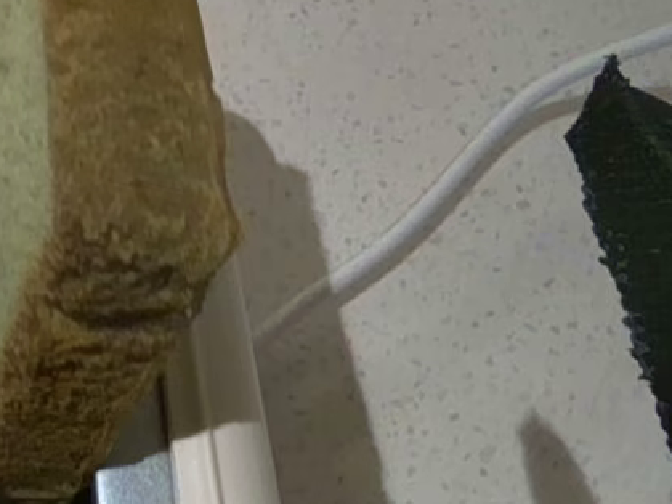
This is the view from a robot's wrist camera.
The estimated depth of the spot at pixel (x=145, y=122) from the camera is 100 mm.
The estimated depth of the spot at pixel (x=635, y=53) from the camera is 436 mm.
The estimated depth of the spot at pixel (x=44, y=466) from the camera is 140 mm.
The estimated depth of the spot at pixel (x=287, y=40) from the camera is 403 mm.
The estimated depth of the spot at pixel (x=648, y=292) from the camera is 116 mm.
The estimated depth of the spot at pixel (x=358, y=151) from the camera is 387 mm.
